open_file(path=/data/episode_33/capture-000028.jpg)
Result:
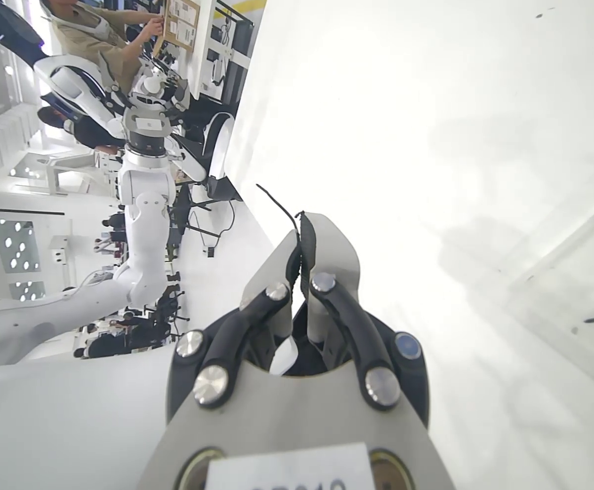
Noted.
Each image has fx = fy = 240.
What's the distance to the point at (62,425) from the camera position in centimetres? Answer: 30.4 cm
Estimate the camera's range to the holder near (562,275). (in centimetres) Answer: 14.5 cm
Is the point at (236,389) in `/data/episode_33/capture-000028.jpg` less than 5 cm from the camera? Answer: no
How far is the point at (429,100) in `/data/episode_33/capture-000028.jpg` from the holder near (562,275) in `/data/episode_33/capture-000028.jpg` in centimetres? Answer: 18.4 cm
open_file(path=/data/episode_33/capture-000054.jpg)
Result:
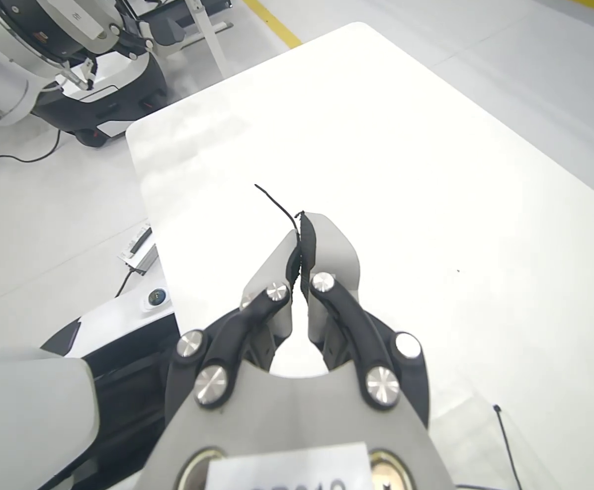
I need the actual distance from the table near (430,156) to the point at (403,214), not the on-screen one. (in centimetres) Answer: 11.3 cm
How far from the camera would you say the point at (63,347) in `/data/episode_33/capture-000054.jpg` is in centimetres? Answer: 68.8 cm
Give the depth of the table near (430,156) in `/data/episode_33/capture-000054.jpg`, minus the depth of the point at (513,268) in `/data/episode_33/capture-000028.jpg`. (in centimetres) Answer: 17.3 cm
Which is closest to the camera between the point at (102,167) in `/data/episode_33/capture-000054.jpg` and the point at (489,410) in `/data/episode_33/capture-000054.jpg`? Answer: the point at (489,410) in `/data/episode_33/capture-000054.jpg`
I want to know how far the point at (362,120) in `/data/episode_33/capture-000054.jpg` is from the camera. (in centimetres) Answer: 38.1 cm
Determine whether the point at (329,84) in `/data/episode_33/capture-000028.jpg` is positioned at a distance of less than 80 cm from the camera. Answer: yes
